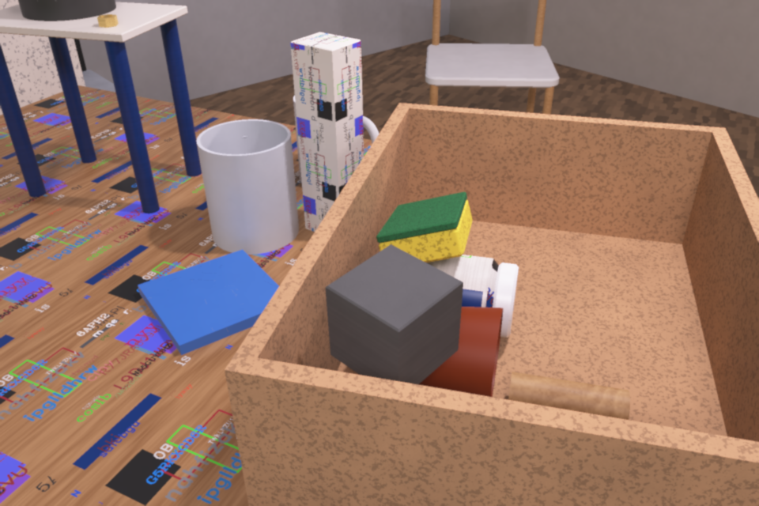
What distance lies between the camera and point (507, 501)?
34.2cm

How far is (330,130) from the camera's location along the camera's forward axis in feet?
2.02

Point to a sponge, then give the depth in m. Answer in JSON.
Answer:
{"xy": [429, 228], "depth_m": 0.481}

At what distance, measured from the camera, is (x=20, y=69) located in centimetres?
100.0

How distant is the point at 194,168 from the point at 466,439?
0.58m

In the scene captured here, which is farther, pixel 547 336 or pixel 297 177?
pixel 297 177

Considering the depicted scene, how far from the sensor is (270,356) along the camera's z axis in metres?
0.37

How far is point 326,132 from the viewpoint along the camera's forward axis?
61.9 cm

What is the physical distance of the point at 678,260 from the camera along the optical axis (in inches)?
25.03

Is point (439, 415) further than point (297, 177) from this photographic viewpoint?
No

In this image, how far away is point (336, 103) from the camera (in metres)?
0.60

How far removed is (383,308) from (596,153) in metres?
0.34

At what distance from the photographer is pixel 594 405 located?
446 mm

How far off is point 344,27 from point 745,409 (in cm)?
371.8

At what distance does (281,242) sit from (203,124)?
14.29 inches

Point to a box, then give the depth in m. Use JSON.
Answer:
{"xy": [327, 118], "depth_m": 0.610}

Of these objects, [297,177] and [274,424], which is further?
[297,177]

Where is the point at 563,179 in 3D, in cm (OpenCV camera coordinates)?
(17.9, -7.1, 65.6)

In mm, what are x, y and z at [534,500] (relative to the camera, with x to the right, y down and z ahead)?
(77, 124, 336)
